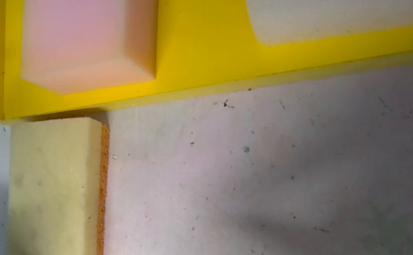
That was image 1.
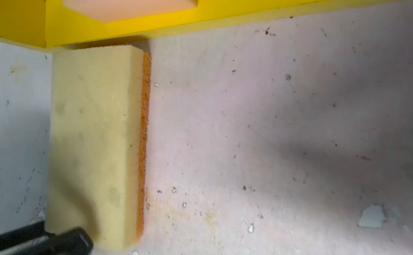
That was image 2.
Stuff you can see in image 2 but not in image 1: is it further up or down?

Down.

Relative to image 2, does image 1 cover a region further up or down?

Up.

